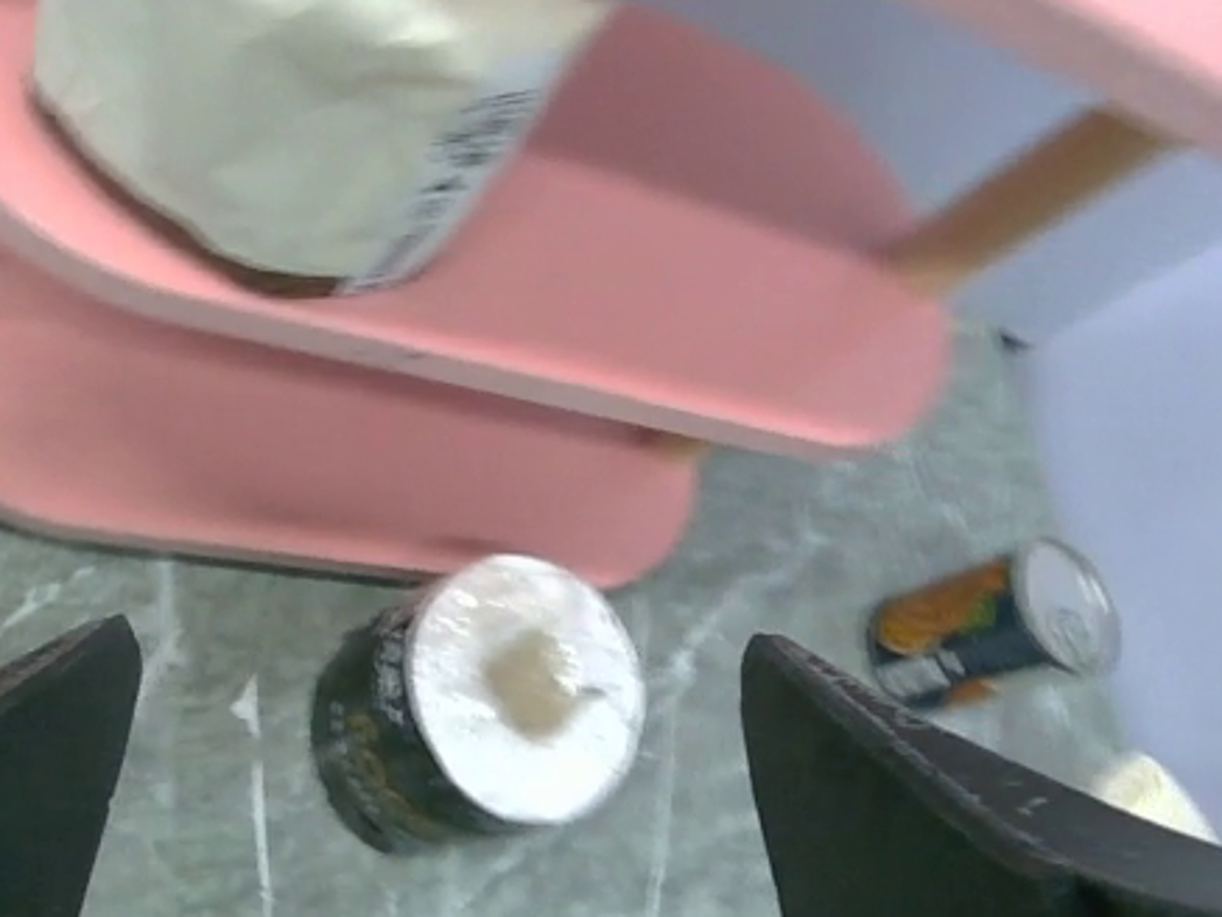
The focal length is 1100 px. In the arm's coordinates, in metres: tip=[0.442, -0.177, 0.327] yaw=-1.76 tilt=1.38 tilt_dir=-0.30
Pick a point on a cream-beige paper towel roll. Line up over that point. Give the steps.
Cream-beige paper towel roll: pixel (303, 43)
Where the gripper would land: (51, 909)
Error right in the image ≈ -0.023 m (measured parallel to the ground, though from here the point appears right of the landing spot)
Error up in the image ≈ 0.126 m
Image right, in the arm's axes = (cos(yaw), sin(yaw)) = (cos(-1.76), sin(-1.76)) = (-0.188, -0.982)
Image up, in the arm's axes = (-sin(yaw), cos(yaw)) = (0.982, -0.188)
Move = error right * image right + error up * image up = -0.023 * (-0.188, -0.982) + 0.126 * (0.982, -0.188) = (0.128, -0.001) m
Goal = tip + move = (0.442, -0.177) + (0.128, -0.001) = (0.570, -0.178) m
Length of the move = sqrt(0.128^2 + (-0.001)^2) = 0.128 m
Lined up before the move (within 0.02 m)? 0.128 >= 0.02, so no
